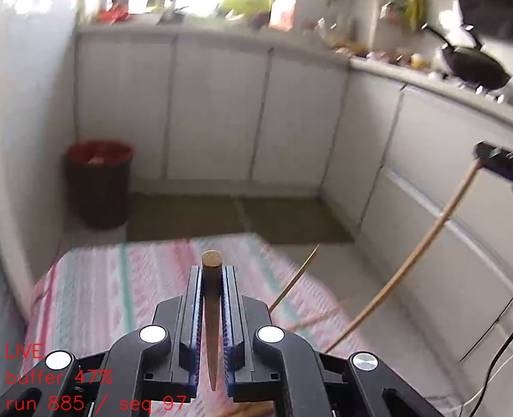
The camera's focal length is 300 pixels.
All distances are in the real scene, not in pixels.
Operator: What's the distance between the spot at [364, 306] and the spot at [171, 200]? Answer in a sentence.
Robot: The distance from the spot at [364, 306] to the spot at [171, 200] is 95.1 centimeters.
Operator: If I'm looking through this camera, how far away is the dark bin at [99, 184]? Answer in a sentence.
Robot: Along the camera's viewing axis, the dark bin at [99, 184] is 98.0 centimeters out.
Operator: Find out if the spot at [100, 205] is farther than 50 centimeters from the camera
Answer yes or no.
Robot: yes
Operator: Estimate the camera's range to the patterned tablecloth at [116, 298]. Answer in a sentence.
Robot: The camera sees the patterned tablecloth at [116, 298] at a depth of 52.0 centimeters.
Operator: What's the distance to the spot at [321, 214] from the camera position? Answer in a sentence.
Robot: The distance between the camera and the spot at [321, 214] comes out to 151.9 centimeters.
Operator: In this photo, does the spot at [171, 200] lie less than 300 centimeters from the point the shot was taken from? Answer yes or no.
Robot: yes
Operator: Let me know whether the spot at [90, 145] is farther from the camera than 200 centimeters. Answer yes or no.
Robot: no
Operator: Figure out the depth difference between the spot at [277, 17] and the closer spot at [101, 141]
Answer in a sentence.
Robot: The additional distance from the camera to the spot at [277, 17], beyond the spot at [101, 141], is 47.4 centimeters.
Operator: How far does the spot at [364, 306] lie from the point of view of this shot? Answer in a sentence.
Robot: The spot at [364, 306] is at a depth of 100.5 centimeters.
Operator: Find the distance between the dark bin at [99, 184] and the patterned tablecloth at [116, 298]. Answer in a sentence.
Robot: The real-world distance between the dark bin at [99, 184] and the patterned tablecloth at [116, 298] is approximately 60.4 centimeters.
